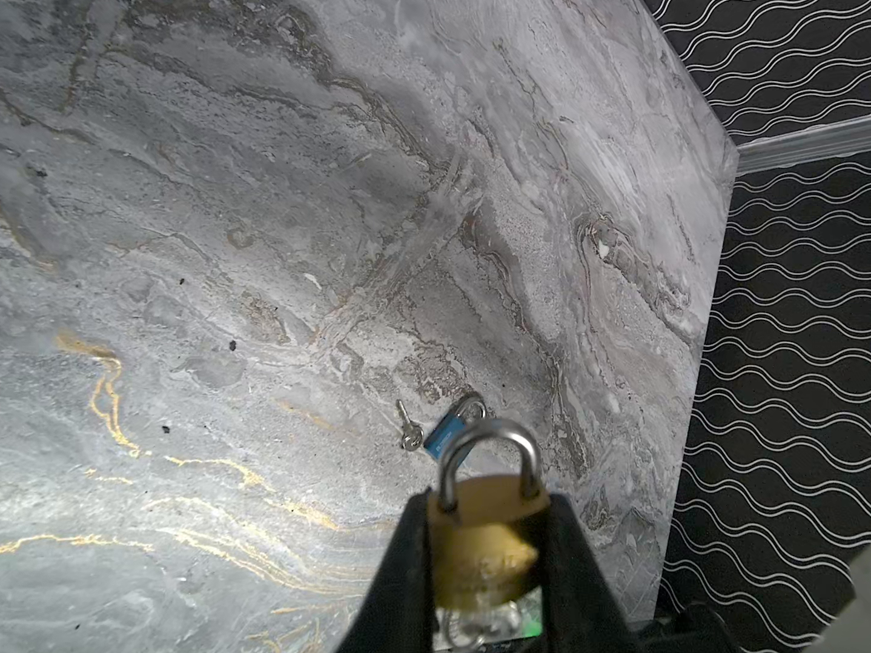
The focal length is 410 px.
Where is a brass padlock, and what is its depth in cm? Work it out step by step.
Location: (487, 513)
Endpoints: (427, 518), (544, 510)
Apparent size = sqrt((544 - 427)^2 + (518 - 510)^2) = 117 px
True size ≈ 2.3 cm
Depth = focal length * true size / apparent size = 410 * 2.3 / 117 = 8.1 cm
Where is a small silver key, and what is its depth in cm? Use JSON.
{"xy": [410, 430], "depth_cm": 33.4}
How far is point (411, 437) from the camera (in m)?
0.334
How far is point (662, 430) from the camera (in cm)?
57.5
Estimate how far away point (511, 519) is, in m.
0.079
